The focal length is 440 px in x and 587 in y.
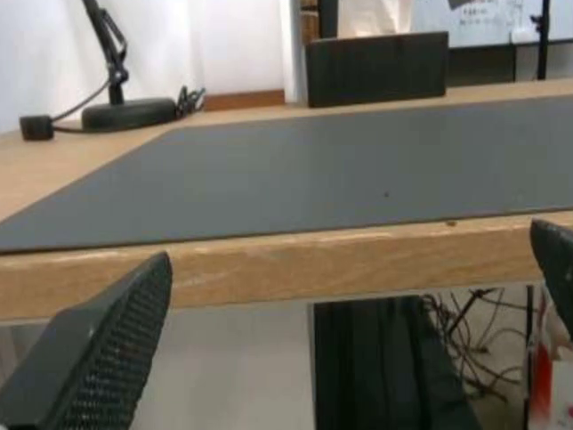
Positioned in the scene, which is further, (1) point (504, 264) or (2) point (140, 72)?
(2) point (140, 72)

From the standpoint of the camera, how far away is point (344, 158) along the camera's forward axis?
1.175 ft

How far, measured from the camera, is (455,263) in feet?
0.69

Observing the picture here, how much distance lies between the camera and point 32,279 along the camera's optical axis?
0.789 feet

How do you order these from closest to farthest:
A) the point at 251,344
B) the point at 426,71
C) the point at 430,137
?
the point at 430,137
the point at 426,71
the point at 251,344

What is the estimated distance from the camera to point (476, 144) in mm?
354

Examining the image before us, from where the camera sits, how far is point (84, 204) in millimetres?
326

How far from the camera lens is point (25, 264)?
0.24 meters

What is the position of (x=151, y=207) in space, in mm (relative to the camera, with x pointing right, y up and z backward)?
(-89, 3, -296)

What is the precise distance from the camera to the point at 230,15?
0.86 meters

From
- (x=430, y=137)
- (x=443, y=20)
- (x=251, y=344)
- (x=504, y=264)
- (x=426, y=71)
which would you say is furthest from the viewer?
(x=443, y=20)

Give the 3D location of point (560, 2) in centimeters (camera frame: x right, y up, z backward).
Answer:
(154.8, 89.8, -234.2)

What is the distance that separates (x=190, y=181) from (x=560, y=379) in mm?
838

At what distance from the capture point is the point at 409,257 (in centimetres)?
21.3

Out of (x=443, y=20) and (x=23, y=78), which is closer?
(x=23, y=78)

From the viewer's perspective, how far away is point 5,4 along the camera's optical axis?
34.34 inches

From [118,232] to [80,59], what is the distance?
74.9 cm

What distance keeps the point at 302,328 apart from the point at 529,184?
71.8cm

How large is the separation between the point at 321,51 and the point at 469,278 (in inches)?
20.55

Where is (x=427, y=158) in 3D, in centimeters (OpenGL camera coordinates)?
(10.9, 3.2, -32.9)

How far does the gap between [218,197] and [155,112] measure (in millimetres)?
491
